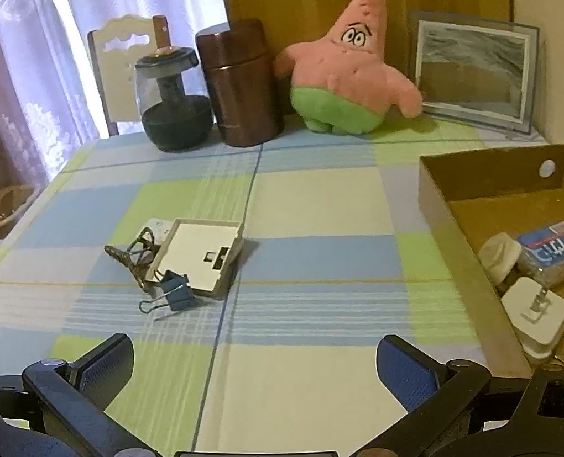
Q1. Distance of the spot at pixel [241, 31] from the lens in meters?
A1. The depth at the spot at pixel [241, 31] is 0.561 meters.

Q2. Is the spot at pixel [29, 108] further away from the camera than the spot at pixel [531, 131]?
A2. yes

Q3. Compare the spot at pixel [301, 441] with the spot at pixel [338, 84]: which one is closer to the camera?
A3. Comparing the spot at pixel [301, 441] and the spot at pixel [338, 84], the smaller distance from the camera belongs to the spot at pixel [301, 441].

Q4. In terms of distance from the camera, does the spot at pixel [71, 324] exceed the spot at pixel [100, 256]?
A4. no

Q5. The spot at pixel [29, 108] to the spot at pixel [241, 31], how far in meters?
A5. Going straight from the spot at pixel [29, 108] to the spot at pixel [241, 31] covers 1.514 meters.

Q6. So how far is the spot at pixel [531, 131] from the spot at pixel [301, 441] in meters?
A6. The straight-line distance between the spot at pixel [531, 131] and the spot at pixel [301, 441] is 0.560 meters.

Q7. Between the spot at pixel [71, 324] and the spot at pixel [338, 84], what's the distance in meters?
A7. Measured point to point, the spot at pixel [71, 324] and the spot at pixel [338, 84] are 0.463 meters apart.

